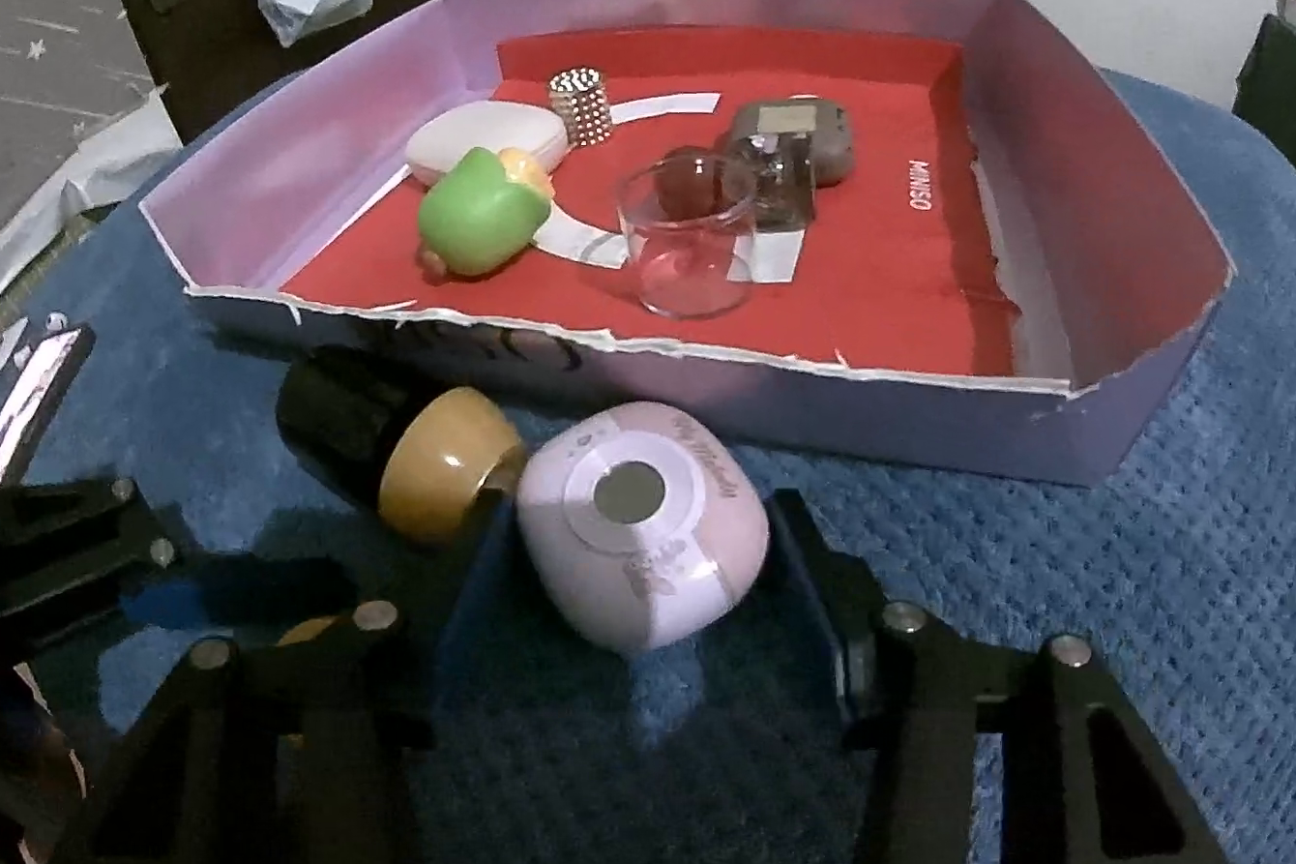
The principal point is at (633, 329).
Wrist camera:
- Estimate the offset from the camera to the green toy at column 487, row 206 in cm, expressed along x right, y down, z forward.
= (-4.8, -4.6, 18.2)
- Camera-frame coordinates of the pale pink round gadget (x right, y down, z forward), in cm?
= (0.1, 3.2, 10.4)
